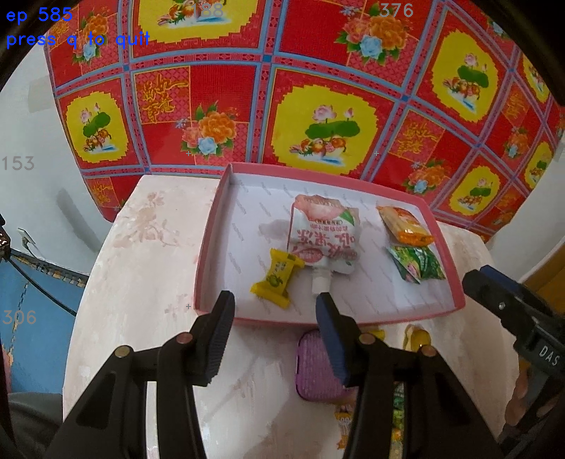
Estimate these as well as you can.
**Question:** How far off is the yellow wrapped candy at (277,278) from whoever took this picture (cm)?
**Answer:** 17.3 cm

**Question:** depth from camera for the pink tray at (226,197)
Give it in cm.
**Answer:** 23.4 cm

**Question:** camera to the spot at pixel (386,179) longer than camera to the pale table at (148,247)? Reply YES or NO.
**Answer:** YES

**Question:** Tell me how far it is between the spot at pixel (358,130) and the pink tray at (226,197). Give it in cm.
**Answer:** 16.8 cm

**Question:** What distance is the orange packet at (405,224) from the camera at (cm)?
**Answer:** 20.4 cm

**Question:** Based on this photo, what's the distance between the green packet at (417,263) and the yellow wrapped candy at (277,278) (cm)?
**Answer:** 15.4 cm

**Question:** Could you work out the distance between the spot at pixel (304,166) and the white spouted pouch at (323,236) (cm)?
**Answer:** 10.4 cm

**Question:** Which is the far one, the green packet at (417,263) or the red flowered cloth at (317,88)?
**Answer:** the green packet

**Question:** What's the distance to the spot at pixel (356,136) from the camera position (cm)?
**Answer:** 21.0 cm

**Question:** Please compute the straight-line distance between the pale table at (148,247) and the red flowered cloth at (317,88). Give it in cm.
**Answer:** 22.9 cm

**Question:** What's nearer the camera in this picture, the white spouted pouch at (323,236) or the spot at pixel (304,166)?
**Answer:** the white spouted pouch at (323,236)

